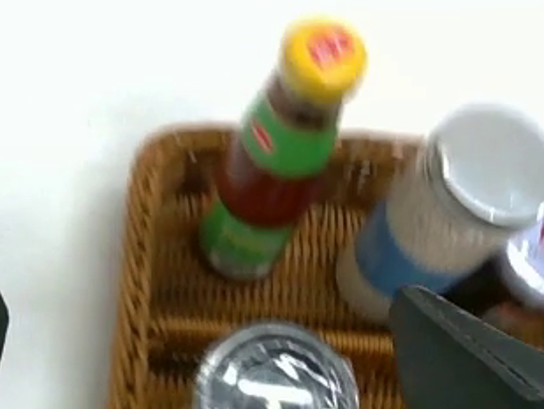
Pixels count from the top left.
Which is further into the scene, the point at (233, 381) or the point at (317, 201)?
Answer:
the point at (317, 201)
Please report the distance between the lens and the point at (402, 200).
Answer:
332 millimeters
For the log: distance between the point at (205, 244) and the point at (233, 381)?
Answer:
148 millimeters
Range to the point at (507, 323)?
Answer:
382 millimeters
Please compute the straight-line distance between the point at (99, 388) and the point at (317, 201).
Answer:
181 millimeters
